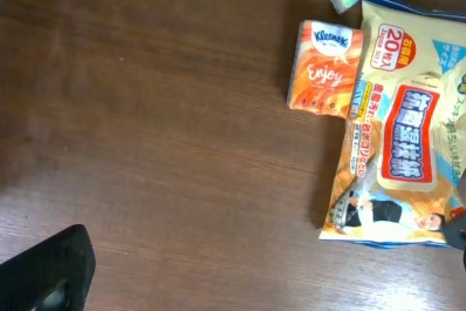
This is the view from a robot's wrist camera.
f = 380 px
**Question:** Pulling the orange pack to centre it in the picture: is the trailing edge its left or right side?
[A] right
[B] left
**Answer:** [A] right

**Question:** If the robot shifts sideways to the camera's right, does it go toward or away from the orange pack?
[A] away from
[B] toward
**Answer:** [B] toward

